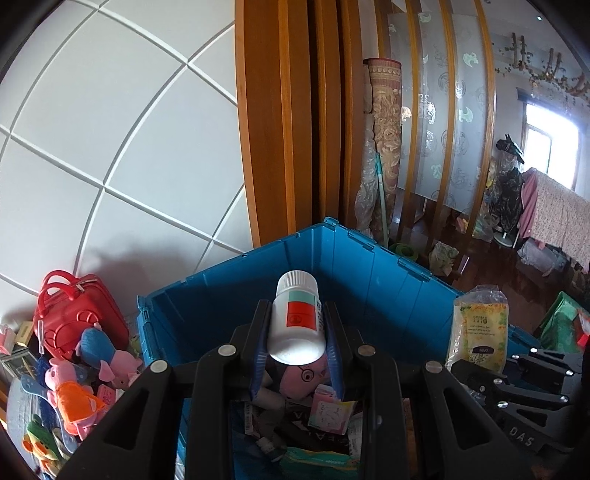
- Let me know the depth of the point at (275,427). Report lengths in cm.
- 33.0 cm
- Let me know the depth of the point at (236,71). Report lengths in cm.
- 49.2 cm
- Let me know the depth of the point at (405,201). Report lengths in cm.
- 124.9 cm
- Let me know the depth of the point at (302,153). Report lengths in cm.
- 67.7 cm
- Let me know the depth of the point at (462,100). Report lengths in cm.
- 73.1 cm
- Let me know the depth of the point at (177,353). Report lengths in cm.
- 29.5 cm
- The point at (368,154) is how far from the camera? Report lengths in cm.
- 91.1 cm
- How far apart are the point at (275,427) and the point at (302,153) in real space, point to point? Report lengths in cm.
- 73.1 cm
